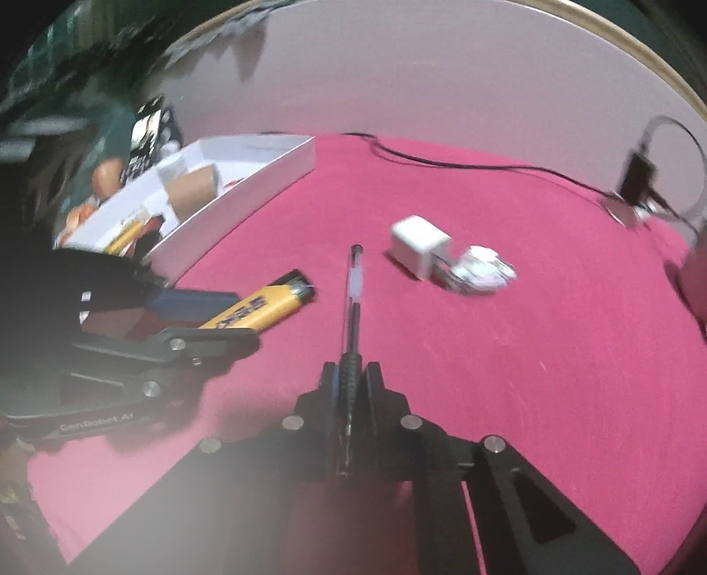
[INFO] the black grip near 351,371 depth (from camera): 120 mm.
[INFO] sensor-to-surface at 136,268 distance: 126 mm.
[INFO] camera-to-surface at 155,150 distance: 334 mm.
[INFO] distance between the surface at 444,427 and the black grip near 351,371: 50 mm.
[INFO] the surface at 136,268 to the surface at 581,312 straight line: 288 mm.
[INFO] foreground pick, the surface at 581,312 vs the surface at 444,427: The surface at 444,427.
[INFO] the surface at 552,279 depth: 156 mm.
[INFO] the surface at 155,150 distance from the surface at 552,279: 578 mm.
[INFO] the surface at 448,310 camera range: 149 mm.
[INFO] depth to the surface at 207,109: 395 mm.
